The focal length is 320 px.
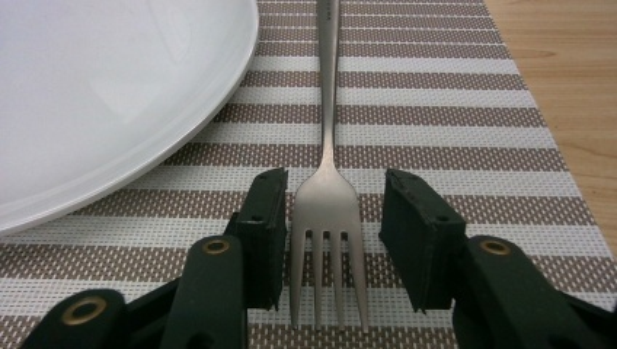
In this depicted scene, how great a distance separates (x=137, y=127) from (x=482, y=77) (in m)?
0.16

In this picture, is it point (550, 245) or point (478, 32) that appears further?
point (478, 32)

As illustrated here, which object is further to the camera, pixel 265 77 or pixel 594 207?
pixel 265 77

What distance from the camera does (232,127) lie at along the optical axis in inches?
5.33

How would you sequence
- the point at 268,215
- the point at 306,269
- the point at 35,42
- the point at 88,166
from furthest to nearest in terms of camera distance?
the point at 35,42 → the point at 88,166 → the point at 306,269 → the point at 268,215

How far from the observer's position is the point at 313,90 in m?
0.15

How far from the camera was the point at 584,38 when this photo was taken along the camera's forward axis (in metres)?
0.17

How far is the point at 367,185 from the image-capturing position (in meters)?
0.12

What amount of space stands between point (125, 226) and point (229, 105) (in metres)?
0.07

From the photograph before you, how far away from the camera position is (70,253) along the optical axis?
0.349ft

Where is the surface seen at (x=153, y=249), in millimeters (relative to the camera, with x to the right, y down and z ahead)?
(-52, 26, 107)

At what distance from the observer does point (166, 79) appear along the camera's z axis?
0.473 feet

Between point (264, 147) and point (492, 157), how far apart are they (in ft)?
0.30

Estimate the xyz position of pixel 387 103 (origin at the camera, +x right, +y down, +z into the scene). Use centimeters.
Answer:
(3.6, -3.2, 14.2)

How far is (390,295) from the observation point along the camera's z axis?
9.9cm

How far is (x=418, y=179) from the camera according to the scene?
0.272ft

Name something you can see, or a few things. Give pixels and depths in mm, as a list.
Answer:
- steel fork (325, 211): 96 mm
- striped placemat (451, 109): 141 mm

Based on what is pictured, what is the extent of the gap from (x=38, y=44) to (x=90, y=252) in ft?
0.41
